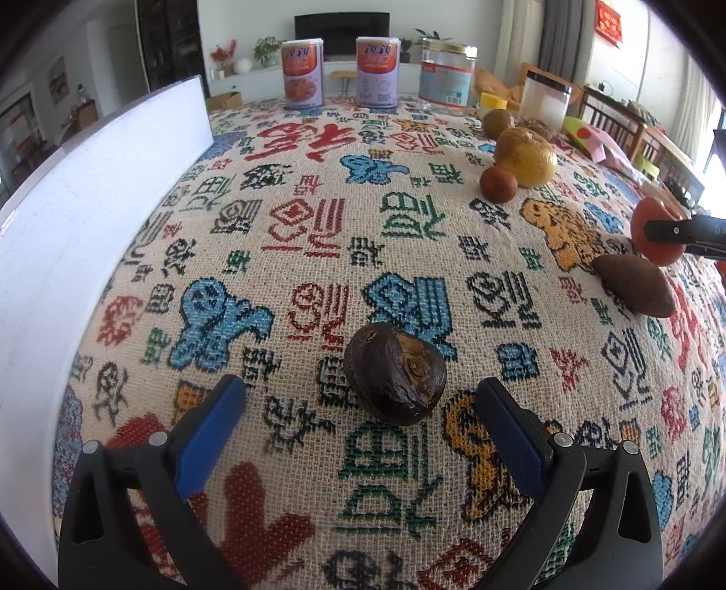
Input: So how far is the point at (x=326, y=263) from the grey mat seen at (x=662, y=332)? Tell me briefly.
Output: The camera can't see the grey mat from here.
